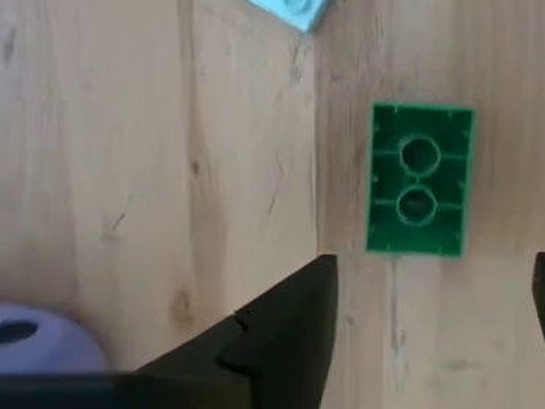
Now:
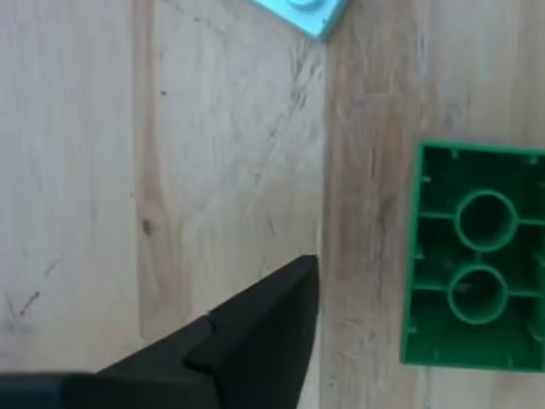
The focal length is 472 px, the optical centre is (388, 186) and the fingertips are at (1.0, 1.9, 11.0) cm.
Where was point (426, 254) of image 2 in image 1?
[379, 179]
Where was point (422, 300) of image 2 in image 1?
[378, 211]
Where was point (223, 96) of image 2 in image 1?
[243, 75]
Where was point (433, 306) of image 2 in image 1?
[387, 215]
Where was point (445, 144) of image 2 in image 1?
[390, 102]
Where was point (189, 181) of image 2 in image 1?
[222, 134]
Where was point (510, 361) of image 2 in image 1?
[440, 249]
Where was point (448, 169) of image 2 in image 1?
[392, 121]
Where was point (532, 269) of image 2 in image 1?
[453, 189]
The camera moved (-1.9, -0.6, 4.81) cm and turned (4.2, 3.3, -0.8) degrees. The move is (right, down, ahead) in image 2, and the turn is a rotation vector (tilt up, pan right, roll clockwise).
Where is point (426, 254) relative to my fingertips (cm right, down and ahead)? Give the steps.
In image 1: (379, 179)
Lens distortion: small
Corrected for the turn = (379, 179) rotated by (-4.2, -3.3, 0.8) degrees = (352, 213)
Shift in x = 352 - 426 = -74 px
Pixels from centre = 352 - 388 = -36 px
Depth = (focal length * move right - pixels from centre * move ahead) / shift = (472 * (-1.9) - (-36) * 4.81) / (-74) = (-896.8 - (-173.16)) / (-74) = -723.64 / (-74) = 9.8 cm
Right of the camera = (x - centre x) * depth / focal length = (426 - 388) * 9.8 / 472 = 0.8 cm
Down from the camera = (y - centre y) * depth / focal length = (254 - 186) * 9.8 / 472 = 1.4 cm
Offset = (right, down, depth) - fingertips = (0.8, 1.4, 9.8) - (1.0, 1.9, 11.0) = (-0.2, -0.5, -1.2) cm
Is that point where the fingertips would close? yes
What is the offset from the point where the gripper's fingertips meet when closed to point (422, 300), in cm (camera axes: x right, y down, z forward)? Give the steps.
In image 1: (378, 211)
Lens distortion: small
Corrected for the turn = (378, 211) rotated by (-4.2, -3.3, 0.8) degrees = (350, 246)
Shift in x = 350 - 422 = -72 px
Pixels from centre = 350 - 388 = -38 px
Depth = (focal length * move right - pixels from centre * move ahead) / shift = (472 * (-1.9) - (-38) * 4.81) / (-72) = (-896.8 - (-182.78)) / (-72) = -714.02 / (-72) = 9.9 cm
Right of the camera = (x - centre x) * depth / focal length = (422 - 388) * 9.9 / 472 = 0.7 cm
Down from the camera = (y - centre y) * depth / focal length = (300 - 186) * 9.9 / 472 = 2.4 cm
Offset = (right, down, depth) - fingertips = (0.7, 2.4, 9.9) - (1.0, 1.9, 11.0) = (-0.3, 0.5, -1.1) cm
Is that point where the fingertips would close? yes
